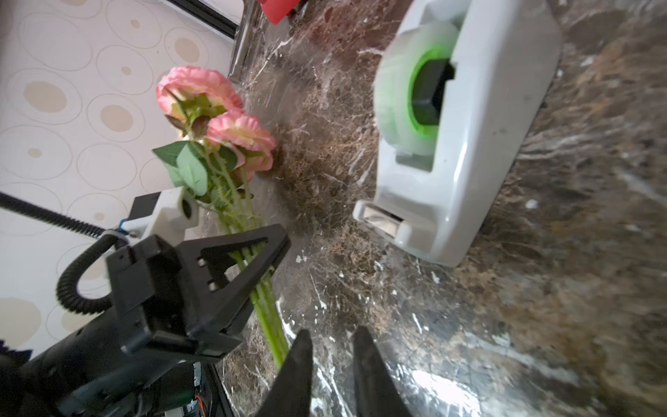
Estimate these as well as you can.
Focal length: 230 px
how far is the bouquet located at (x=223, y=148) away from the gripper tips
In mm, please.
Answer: ~211 millimeters
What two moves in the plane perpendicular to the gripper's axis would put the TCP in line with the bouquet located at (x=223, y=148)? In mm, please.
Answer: left 113 millimeters, up 32 millimeters
